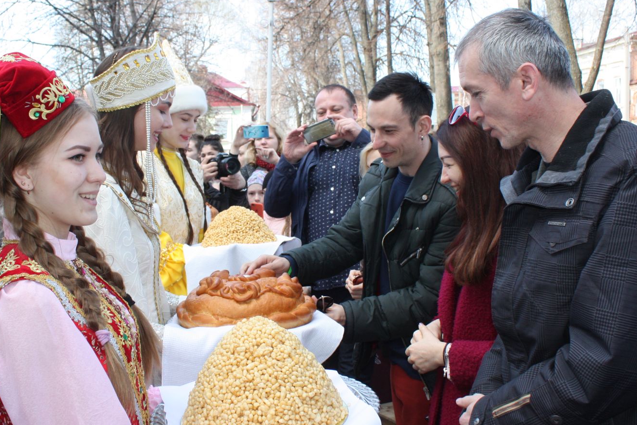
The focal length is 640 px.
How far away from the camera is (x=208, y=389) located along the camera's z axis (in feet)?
6.78

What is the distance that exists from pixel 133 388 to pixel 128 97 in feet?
4.79

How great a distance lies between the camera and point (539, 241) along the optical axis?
1.77 metres

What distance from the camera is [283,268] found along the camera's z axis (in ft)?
11.4

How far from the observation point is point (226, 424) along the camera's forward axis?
1.96 metres

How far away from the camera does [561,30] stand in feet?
27.6

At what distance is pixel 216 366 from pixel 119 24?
15.9m

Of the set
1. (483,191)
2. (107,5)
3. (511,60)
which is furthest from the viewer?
(107,5)

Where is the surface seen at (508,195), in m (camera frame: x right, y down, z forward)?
(0.60, -0.05, 2.06)

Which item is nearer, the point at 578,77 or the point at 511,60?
the point at 511,60

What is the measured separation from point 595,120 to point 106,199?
1.80m

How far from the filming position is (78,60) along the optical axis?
57.7 ft

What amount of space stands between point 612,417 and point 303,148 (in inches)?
135

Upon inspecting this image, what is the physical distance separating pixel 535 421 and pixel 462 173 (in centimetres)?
105

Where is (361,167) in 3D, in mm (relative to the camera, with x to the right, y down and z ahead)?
(301, -318, 4575)

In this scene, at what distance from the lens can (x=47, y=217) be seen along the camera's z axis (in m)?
1.70

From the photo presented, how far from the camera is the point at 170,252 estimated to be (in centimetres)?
353

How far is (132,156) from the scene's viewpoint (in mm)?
2824

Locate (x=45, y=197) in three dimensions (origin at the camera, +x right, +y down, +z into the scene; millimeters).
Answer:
(-714, -38, 1650)

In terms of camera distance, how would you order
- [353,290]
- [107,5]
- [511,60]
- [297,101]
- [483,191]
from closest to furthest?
[511,60], [483,191], [353,290], [107,5], [297,101]

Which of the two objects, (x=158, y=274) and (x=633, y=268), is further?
(x=158, y=274)

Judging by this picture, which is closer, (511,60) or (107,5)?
(511,60)

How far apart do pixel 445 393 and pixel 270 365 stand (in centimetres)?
82
